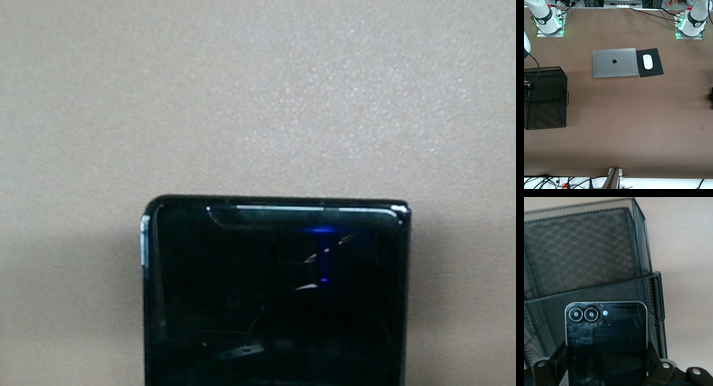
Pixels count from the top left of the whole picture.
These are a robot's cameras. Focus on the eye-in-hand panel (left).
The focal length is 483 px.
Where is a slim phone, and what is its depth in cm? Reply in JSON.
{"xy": [274, 367], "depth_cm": 12.7}
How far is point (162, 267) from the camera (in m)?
0.124
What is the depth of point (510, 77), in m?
0.128
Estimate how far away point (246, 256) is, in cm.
12.4
